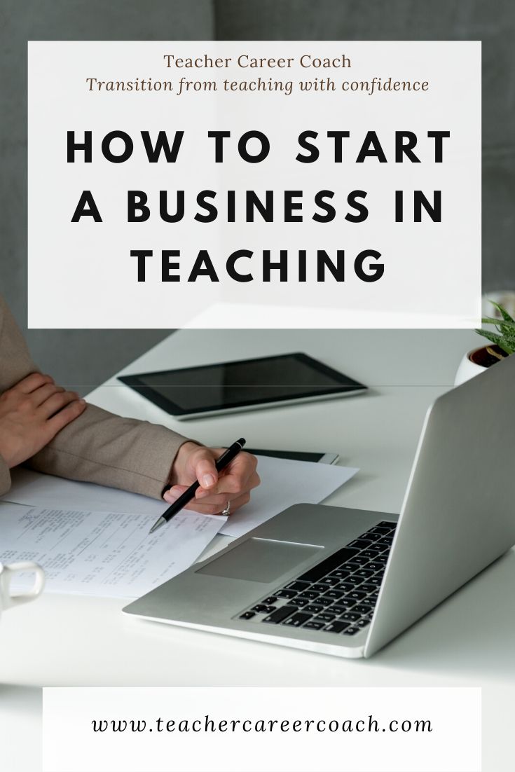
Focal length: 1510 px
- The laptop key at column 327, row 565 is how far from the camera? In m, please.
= 1.331
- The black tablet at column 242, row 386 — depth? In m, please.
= 2.017
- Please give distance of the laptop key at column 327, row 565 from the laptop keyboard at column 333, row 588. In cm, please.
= 4.9
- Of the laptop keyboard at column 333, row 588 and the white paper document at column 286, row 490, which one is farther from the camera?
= white paper document
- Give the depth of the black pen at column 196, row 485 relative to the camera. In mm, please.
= 1478
